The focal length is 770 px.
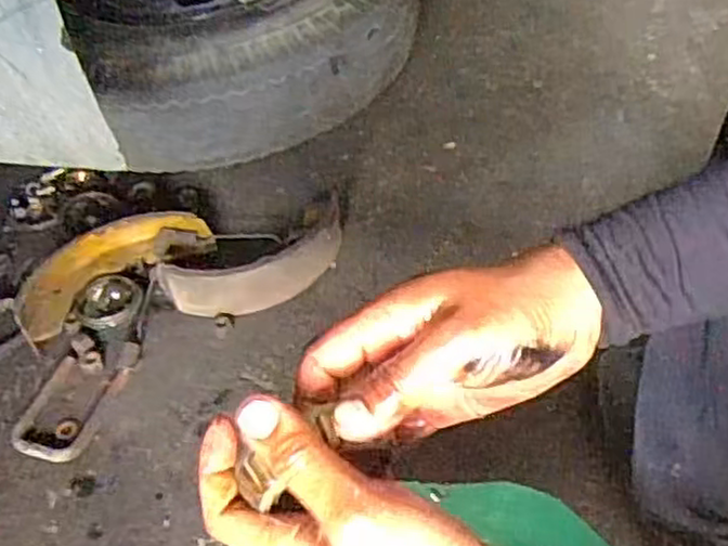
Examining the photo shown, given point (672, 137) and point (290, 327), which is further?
point (672, 137)

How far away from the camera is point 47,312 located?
36.93 inches

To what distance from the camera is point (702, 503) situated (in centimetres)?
60.3

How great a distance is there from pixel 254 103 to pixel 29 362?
446 millimetres

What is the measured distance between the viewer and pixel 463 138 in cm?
117.7

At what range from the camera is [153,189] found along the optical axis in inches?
44.99

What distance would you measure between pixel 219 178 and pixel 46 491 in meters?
0.489

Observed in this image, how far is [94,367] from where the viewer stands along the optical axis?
2.986 feet

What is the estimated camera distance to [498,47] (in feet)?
4.462

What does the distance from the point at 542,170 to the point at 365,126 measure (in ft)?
0.893

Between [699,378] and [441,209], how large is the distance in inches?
20.72

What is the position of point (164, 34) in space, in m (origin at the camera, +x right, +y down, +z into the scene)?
(-0.271, -0.324, 1.048)

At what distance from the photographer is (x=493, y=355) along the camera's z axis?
34.1 cm

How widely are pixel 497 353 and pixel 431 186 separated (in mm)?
765

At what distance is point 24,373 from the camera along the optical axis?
91.4cm

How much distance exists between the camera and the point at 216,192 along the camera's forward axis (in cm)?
110.4

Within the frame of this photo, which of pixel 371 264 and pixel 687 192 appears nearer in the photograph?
pixel 687 192

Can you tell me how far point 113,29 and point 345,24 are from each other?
1.029 feet

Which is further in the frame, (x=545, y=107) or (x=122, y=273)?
(x=545, y=107)

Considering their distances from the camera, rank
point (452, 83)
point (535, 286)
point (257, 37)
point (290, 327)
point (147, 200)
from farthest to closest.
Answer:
point (452, 83) → point (147, 200) → point (257, 37) → point (290, 327) → point (535, 286)

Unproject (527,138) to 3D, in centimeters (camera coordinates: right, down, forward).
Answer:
(24.8, -20.5, 117.5)

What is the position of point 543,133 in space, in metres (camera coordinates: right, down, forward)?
(0.274, -0.212, 1.179)

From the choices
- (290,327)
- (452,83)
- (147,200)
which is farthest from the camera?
(452,83)
